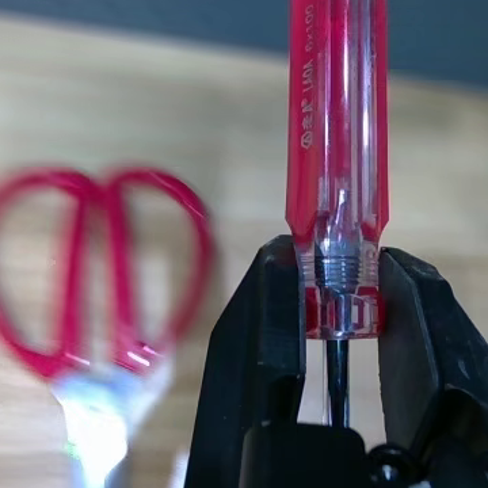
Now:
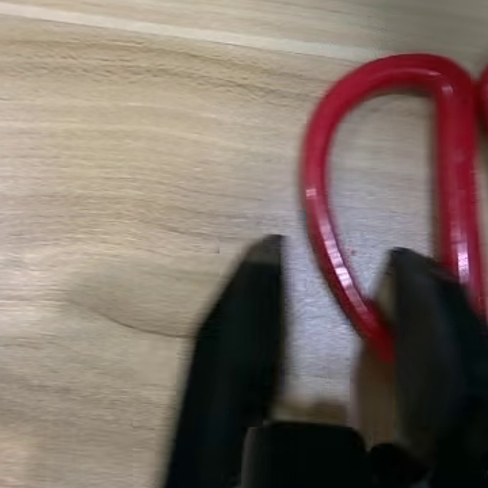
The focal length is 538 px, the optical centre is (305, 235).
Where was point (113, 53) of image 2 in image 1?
out of view
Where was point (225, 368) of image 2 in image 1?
on the gripper
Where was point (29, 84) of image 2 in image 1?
out of view
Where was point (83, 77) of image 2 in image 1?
out of view
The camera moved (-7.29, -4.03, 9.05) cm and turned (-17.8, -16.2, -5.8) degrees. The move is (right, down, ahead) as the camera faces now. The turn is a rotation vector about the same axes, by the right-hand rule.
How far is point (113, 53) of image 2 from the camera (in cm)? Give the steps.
In image 1: out of view, so can't triangulate
Depth by eye ≈ 12.8 cm
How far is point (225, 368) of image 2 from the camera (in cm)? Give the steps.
In image 1: it moves with the camera, so can't triangulate
Depth by eye ≈ 8.2 cm
